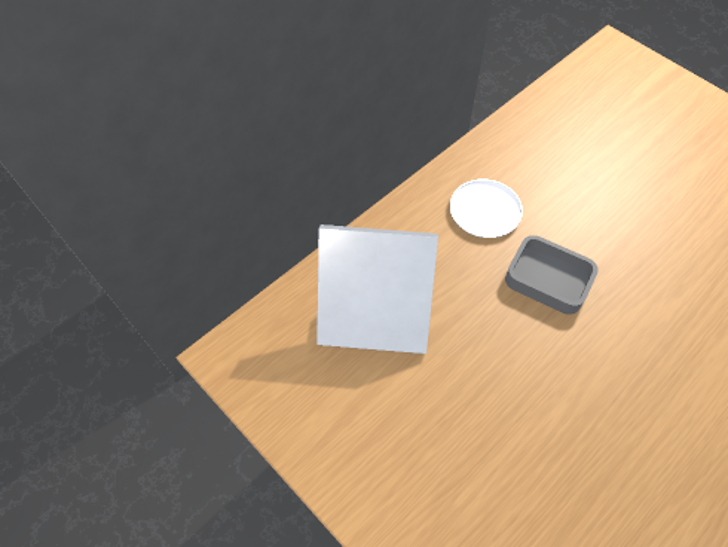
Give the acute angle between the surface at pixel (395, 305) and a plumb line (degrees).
38 deg
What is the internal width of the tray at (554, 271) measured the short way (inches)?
3.5 inches
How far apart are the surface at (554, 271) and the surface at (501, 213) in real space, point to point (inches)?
6.1 inches
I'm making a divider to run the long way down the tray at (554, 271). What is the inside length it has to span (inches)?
4.8 inches
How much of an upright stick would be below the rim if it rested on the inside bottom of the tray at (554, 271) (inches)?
1.0 inches
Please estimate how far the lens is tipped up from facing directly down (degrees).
32 deg
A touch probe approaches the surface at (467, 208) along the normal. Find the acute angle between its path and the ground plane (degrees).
90 deg
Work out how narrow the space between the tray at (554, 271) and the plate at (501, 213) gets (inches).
1.3 inches
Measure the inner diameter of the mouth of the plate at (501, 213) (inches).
5.2 inches
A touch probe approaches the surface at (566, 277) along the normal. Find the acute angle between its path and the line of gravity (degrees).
0 deg
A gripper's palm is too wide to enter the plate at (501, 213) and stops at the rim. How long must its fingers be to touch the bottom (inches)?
0.4 inches
